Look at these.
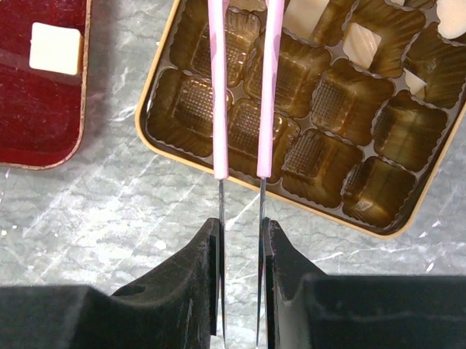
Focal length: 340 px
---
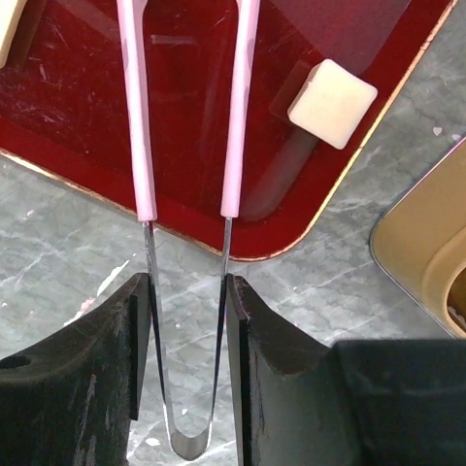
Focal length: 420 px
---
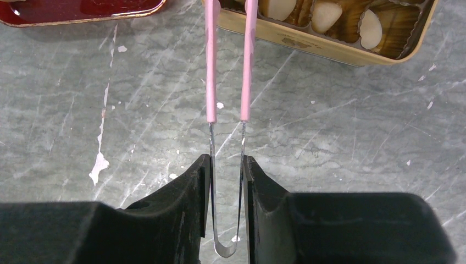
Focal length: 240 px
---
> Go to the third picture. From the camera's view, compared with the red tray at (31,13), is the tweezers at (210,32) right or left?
right
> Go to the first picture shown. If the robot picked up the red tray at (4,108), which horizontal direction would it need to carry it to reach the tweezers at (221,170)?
right
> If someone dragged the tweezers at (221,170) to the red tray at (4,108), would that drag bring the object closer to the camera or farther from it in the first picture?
farther
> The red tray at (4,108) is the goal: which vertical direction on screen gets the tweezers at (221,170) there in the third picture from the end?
up
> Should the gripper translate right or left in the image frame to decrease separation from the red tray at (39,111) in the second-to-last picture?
left
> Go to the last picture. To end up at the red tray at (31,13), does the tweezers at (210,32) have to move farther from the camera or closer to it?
farther
